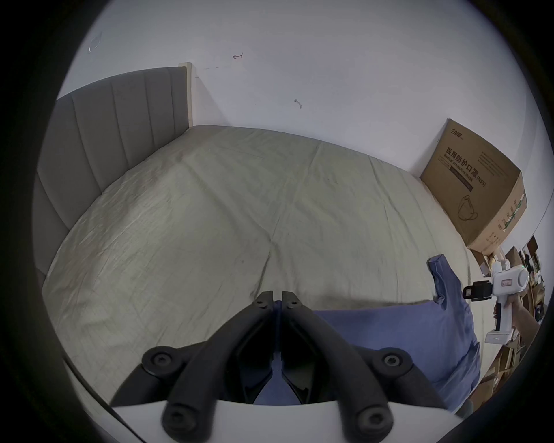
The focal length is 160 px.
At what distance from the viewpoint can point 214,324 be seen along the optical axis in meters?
0.182

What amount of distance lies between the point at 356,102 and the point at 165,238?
93.8 cm

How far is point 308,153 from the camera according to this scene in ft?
1.980

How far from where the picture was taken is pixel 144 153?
0.468 meters

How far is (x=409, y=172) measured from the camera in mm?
807

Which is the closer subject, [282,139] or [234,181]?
[234,181]

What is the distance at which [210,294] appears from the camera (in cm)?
21.0

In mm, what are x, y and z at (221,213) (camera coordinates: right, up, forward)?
(-113, 18, 321)

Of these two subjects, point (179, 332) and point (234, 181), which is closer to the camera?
point (179, 332)

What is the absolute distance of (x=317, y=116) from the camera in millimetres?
707

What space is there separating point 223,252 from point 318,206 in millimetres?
239

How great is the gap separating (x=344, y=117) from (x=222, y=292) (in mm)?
900

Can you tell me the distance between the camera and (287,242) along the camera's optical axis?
296mm

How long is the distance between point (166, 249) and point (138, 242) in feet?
0.231

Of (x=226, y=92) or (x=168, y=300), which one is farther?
(x=226, y=92)

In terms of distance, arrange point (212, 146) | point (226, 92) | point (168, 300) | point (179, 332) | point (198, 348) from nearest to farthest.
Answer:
point (198, 348), point (179, 332), point (168, 300), point (212, 146), point (226, 92)

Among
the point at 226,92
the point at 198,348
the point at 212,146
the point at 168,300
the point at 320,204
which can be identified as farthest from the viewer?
the point at 226,92

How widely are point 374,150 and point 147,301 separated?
1102mm

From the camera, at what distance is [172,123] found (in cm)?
57.0

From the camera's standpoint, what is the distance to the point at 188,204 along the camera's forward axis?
12.73 inches

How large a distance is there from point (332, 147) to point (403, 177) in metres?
0.427

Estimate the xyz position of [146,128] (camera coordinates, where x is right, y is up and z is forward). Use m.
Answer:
(-0.505, 0.361, 0.426)

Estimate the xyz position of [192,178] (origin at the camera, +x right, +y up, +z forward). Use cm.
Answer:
(-22.8, 11.7, 39.1)
